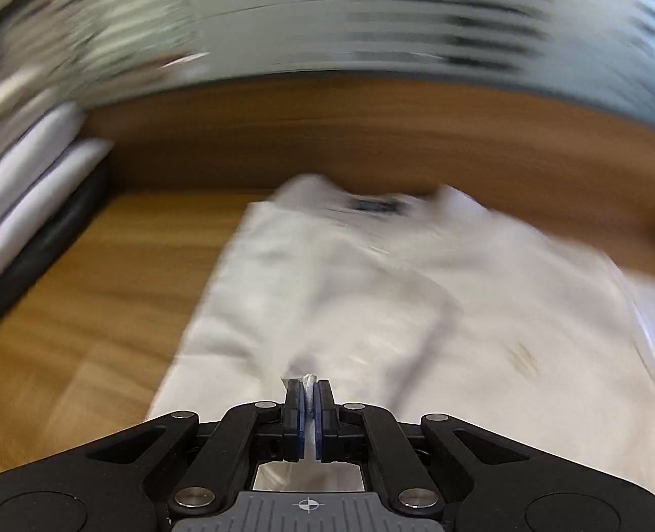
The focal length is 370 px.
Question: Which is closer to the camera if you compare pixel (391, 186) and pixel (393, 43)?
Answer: pixel (393, 43)

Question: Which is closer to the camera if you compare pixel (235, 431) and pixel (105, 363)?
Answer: pixel (235, 431)

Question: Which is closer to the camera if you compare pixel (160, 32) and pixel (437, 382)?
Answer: pixel (437, 382)

